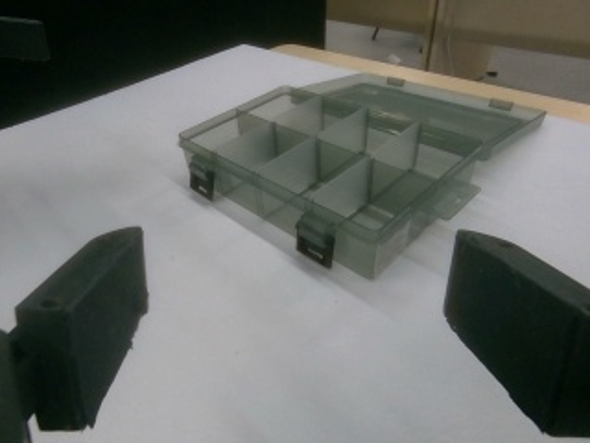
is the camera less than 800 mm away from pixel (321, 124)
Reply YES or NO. YES.
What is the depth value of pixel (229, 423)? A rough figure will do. 185 mm.
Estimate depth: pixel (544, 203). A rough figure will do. 301 mm.
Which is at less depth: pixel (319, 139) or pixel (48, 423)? Pixel (48, 423).
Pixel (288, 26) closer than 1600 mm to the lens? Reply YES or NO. YES.
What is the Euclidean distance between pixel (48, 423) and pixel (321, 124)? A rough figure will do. 347 mm.
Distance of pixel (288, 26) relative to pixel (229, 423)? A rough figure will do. 1235 mm.
